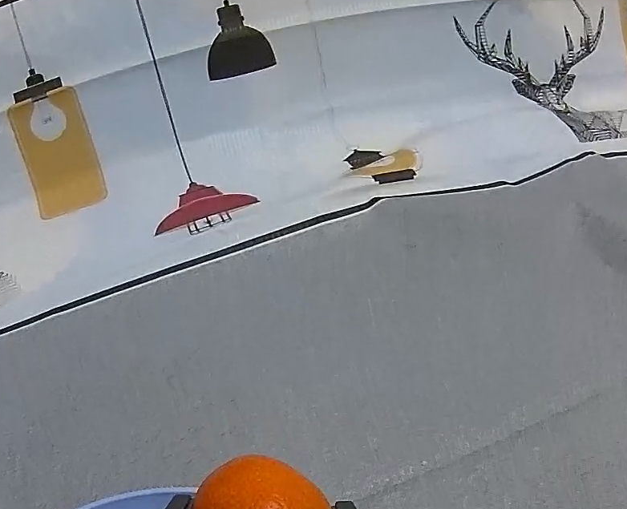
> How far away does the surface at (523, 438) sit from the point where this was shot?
Looks like 26.8cm.
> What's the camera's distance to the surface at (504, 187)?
About 43.8cm from the camera.
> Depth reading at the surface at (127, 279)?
It's roughly 39.5cm from the lens.
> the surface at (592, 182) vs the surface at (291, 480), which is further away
That would be the surface at (592, 182).
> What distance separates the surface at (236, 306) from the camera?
Roughly 36.0cm from the viewpoint.
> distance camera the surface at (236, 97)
It's roughly 49.4cm from the lens.
